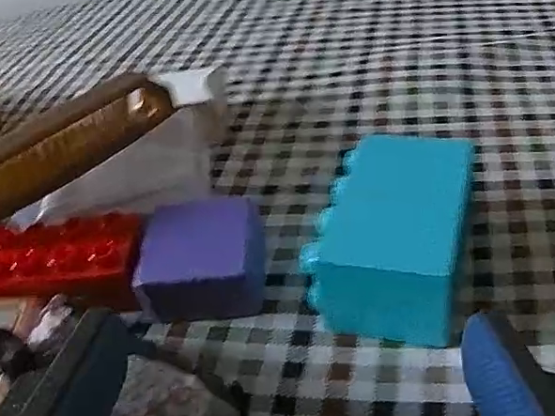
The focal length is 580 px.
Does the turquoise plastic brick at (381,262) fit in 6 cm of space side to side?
yes

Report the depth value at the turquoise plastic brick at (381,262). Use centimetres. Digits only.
14.8

